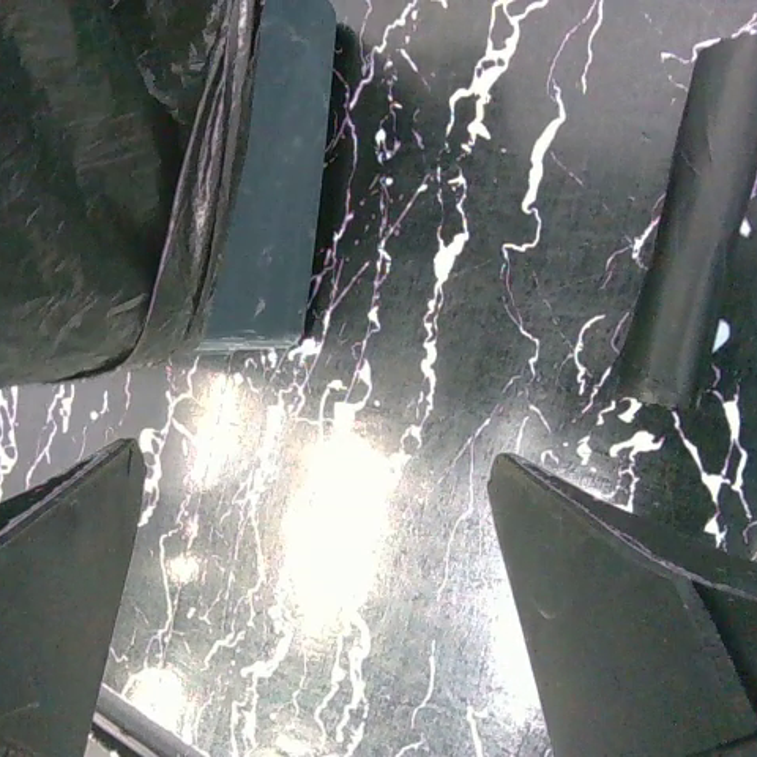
Figure out the length of the dark cylinder at pixel (740, 71).
[A] 738 mm
[B] 72 mm
[C] 156 mm
[D] 339 mm
-> C
